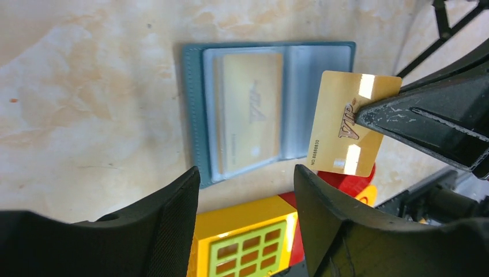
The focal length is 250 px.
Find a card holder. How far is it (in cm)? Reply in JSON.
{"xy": [254, 81], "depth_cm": 18.3}
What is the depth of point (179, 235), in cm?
9.7
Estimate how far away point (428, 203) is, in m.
0.443
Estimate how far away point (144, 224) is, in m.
0.066
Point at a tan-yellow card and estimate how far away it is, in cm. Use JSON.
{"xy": [345, 143], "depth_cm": 20.0}
